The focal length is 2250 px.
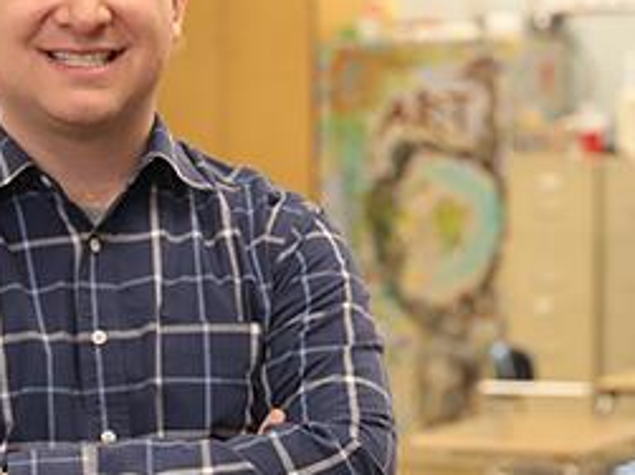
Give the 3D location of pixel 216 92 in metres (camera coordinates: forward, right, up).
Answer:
(10.55, -0.47, 0.68)

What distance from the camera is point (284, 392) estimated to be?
6.41 ft

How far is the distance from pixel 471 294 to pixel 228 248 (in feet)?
26.0

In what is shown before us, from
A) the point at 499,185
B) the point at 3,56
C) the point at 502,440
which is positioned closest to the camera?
the point at 3,56

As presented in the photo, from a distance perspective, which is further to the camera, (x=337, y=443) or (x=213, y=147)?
(x=213, y=147)

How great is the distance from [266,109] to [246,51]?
0.29 metres

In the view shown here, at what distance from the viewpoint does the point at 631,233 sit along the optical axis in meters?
9.17

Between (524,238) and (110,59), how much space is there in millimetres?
7753

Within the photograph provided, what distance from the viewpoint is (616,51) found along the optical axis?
1049cm

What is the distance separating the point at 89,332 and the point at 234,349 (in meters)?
0.13

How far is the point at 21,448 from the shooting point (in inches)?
71.6

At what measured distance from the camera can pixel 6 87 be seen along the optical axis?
1.87 m

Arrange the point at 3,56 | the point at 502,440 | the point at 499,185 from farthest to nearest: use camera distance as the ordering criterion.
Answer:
the point at 499,185 > the point at 502,440 > the point at 3,56

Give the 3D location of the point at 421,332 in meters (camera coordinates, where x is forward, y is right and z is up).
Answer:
(9.93, 0.46, -0.42)

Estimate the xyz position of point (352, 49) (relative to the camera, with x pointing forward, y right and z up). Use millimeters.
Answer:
(10107, 158, 845)

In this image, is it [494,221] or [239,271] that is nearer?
[239,271]

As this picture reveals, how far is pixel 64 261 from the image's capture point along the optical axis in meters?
1.88

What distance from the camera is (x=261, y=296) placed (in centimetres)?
194

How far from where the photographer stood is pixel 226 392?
1.90 m

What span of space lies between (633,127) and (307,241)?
7.47m

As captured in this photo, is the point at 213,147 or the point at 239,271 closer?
the point at 239,271

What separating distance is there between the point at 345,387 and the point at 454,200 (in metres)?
7.93

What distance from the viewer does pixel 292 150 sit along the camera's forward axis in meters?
10.3
